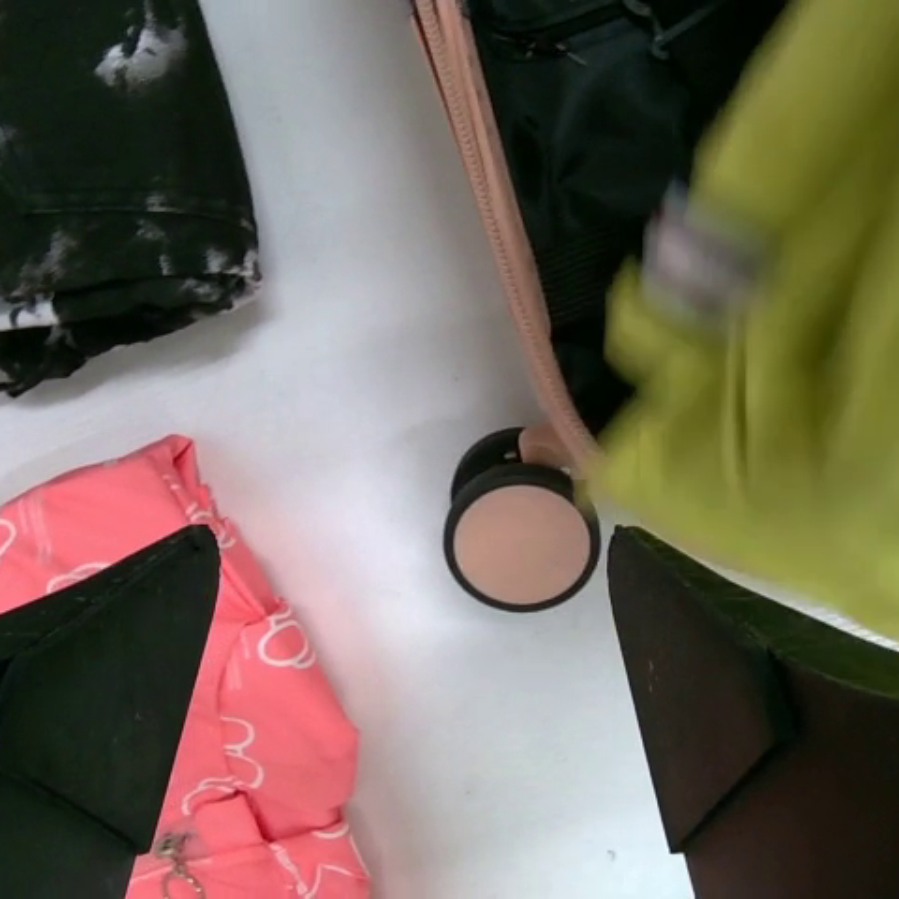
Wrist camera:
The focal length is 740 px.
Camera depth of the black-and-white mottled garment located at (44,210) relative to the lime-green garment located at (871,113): farther.
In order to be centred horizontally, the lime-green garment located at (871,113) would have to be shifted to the left.
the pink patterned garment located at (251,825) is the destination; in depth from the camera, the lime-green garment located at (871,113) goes farther
